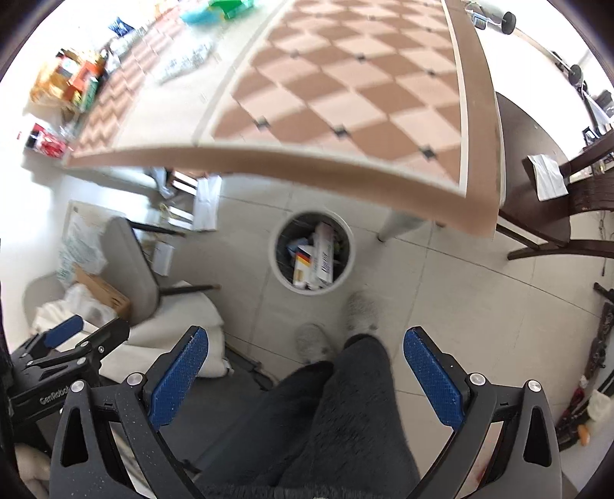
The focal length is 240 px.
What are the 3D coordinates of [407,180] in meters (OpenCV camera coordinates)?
(0.091, -0.070, 0.190)

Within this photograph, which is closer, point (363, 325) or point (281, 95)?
point (281, 95)

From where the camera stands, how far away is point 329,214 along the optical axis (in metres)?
0.675

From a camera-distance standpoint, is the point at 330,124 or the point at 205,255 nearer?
the point at 330,124

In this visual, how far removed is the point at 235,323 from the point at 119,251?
59.1cm

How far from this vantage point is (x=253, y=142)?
0.222 metres

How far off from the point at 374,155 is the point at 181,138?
0.774ft

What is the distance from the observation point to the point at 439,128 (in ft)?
0.595

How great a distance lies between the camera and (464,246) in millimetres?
813

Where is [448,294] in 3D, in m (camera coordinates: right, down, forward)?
(0.574, 0.138, 0.824)

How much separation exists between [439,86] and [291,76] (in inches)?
6.74

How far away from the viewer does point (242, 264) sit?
1015 mm

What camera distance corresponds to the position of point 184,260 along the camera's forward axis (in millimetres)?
1086

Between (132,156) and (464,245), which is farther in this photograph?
(464,245)

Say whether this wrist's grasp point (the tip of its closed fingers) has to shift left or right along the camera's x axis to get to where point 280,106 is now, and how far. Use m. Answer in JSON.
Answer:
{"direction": "left", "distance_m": 0.028}

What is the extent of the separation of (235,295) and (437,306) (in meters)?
0.859

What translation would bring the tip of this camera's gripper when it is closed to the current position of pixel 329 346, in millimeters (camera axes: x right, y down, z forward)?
(99, 311, 781)

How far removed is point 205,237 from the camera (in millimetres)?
1062

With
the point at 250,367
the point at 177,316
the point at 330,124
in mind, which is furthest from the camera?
the point at 250,367

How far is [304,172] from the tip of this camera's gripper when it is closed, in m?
0.148

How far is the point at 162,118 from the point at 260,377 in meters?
0.962

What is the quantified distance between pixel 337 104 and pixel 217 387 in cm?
90.2

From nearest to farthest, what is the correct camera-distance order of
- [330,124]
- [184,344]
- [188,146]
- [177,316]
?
[184,344]
[330,124]
[188,146]
[177,316]

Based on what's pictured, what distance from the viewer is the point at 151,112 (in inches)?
10.53

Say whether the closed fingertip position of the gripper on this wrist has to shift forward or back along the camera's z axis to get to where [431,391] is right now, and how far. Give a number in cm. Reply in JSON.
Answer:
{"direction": "back", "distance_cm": 5.5}

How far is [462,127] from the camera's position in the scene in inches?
6.91

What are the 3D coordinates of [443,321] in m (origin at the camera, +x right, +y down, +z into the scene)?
(0.561, 0.249, 0.823)
